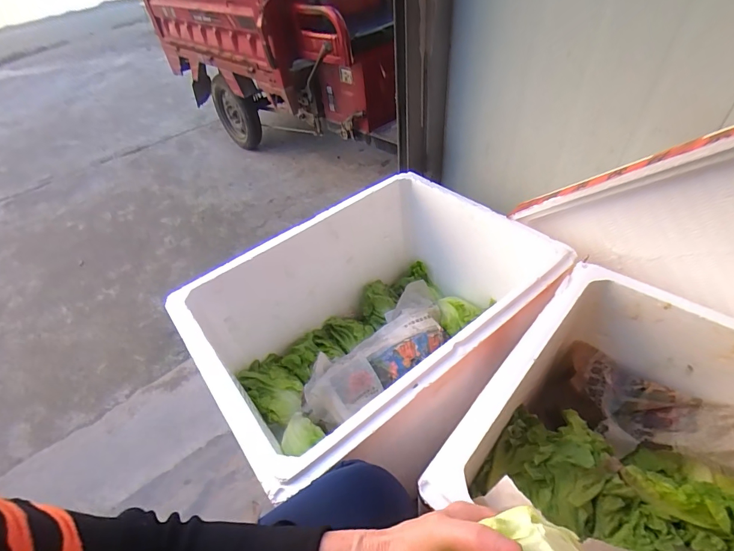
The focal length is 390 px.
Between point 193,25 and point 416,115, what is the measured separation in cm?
178.3

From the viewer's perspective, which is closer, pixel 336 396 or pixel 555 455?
pixel 555 455

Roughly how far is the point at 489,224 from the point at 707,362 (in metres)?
0.41

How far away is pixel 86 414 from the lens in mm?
1278

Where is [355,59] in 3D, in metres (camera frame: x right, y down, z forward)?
(-0.050, -0.948, 1.708)

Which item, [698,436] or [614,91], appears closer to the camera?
[698,436]

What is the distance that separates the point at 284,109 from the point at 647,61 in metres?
2.01

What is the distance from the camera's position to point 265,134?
2.55 metres

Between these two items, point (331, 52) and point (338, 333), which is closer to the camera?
point (338, 333)

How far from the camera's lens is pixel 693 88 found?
0.53 m

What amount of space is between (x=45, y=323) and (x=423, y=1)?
184.8 cm

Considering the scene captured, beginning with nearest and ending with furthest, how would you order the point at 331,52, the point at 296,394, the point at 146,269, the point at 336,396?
the point at 336,396, the point at 296,394, the point at 331,52, the point at 146,269

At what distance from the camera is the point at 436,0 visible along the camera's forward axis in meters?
0.77

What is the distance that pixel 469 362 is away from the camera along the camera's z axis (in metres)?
0.54

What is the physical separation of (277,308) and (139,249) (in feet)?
4.74

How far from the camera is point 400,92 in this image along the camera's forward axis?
890 millimetres

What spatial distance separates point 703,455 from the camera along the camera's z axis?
1.816 feet

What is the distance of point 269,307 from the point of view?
0.82 metres

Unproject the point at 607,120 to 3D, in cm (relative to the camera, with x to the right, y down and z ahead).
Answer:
(39.6, -25.5, 63.8)

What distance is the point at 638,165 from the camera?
544 mm

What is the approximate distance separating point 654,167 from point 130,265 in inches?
79.58

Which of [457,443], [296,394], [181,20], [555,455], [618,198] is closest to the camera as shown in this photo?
[457,443]

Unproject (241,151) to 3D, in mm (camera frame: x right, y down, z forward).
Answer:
(-850, -840, 2641)
